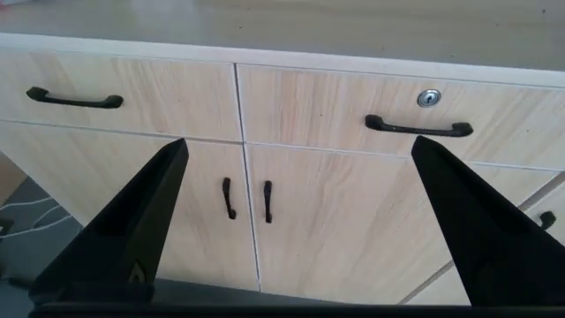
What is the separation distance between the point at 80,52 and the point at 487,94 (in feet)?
1.221

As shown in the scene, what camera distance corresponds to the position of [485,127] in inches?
11.67

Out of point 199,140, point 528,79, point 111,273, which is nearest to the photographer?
point 111,273

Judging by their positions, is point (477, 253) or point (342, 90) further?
point (342, 90)

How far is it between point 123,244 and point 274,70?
0.216 m

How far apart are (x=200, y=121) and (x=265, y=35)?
115 millimetres

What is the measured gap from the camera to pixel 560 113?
27.7cm

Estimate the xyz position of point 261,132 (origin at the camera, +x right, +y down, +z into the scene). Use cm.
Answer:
(-2.3, -3.3, 32.7)

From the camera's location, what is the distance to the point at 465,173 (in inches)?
3.71

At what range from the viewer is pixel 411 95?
0.270 meters

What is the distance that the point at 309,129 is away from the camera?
0.315m

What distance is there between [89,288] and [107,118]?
32.3cm

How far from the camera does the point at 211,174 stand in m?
0.410

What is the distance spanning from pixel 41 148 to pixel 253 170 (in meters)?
0.302

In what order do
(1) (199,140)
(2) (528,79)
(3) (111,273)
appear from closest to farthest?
(3) (111,273), (2) (528,79), (1) (199,140)

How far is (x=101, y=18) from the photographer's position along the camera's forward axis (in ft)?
0.927

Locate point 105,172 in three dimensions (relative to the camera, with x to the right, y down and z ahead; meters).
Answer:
(-0.269, 0.016, 0.437)

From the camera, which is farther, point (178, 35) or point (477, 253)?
point (178, 35)

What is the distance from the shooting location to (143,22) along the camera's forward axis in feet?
0.923

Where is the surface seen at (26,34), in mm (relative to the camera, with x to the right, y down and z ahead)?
(-235, -119, 262)

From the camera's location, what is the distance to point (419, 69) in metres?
0.252

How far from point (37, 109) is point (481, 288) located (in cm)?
43.2
